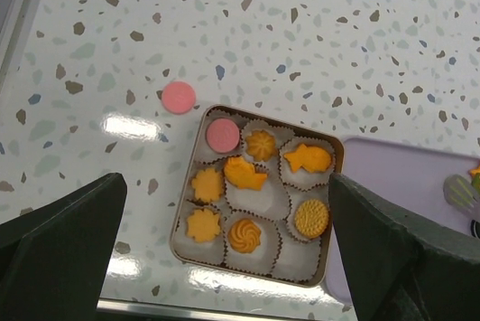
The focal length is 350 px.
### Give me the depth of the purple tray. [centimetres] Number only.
50.8

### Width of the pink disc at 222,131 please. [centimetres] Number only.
4.3

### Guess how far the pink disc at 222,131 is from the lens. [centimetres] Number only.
45.1

